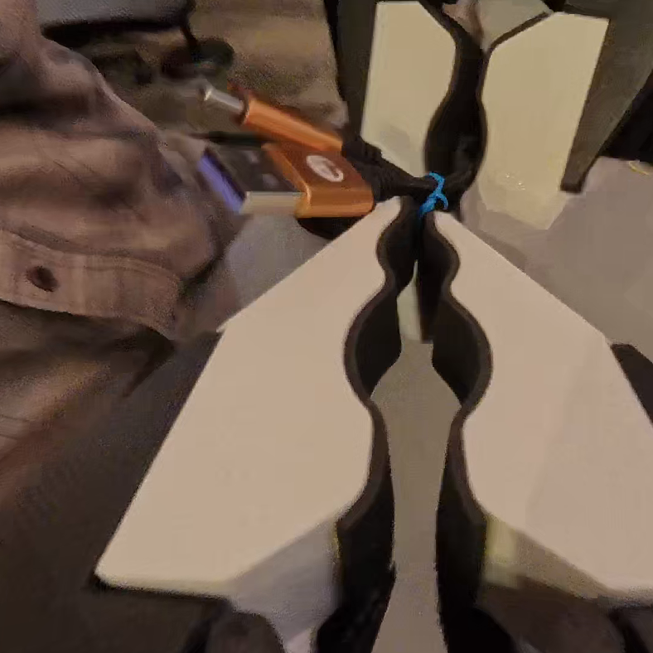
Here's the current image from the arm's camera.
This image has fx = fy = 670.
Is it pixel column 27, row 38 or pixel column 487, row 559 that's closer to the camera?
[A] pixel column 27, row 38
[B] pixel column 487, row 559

B

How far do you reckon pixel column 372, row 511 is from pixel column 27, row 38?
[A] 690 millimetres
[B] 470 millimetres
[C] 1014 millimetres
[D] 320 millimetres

D

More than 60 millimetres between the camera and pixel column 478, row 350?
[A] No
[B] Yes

B

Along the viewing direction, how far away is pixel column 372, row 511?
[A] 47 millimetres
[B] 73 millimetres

B

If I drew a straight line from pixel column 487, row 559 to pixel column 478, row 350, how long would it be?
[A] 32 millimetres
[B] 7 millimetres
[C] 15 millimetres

A

